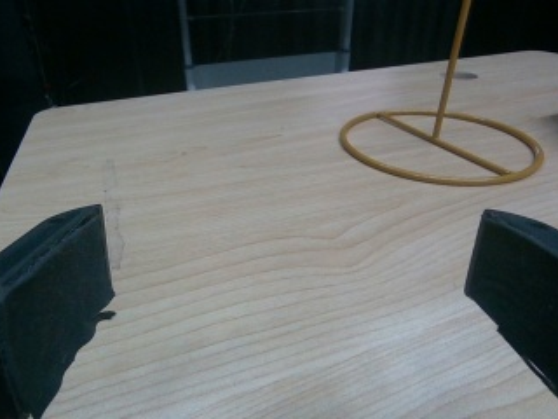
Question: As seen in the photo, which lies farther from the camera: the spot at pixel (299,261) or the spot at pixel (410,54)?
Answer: the spot at pixel (410,54)

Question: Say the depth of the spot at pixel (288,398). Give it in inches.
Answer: ~5.5in

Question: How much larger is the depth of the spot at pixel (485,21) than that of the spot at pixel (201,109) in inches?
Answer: ~39.3in

